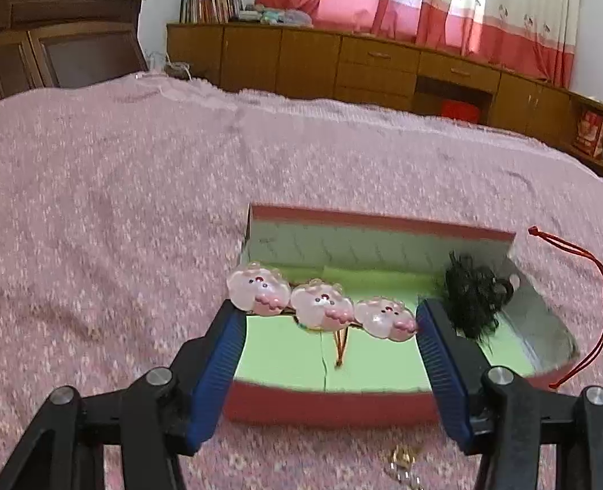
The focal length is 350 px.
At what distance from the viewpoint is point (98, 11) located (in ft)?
3.458

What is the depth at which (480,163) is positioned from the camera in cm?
76.2

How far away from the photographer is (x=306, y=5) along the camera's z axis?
2008mm

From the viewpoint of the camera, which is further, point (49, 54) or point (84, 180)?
point (49, 54)

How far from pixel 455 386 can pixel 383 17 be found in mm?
2570

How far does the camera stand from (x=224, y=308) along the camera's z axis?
0.359 ft

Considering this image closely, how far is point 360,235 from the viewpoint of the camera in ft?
1.042

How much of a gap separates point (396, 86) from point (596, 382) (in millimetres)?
2106

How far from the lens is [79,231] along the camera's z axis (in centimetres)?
35.0

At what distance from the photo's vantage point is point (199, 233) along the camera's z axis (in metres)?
0.382

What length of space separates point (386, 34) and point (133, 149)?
2215 mm

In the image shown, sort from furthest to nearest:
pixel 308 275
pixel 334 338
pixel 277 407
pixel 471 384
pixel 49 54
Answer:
pixel 49 54 > pixel 308 275 > pixel 334 338 > pixel 277 407 > pixel 471 384

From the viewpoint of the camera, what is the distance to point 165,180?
0.458m

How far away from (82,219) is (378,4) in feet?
7.993

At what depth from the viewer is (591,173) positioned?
88.2 cm

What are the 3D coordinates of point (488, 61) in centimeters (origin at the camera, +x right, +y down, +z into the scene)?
(139.3, -137.0, 209.3)

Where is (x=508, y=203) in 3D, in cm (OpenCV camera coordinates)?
(32.9, -6.3, 48.4)

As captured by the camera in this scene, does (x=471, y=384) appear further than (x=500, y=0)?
No

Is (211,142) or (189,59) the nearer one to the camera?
(211,142)

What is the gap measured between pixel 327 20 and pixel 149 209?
2282 millimetres

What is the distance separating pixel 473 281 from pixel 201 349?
0.282m

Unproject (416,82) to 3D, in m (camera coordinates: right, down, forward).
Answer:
(0.750, -1.065, 2.038)

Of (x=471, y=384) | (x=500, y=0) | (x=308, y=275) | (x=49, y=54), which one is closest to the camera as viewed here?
(x=471, y=384)
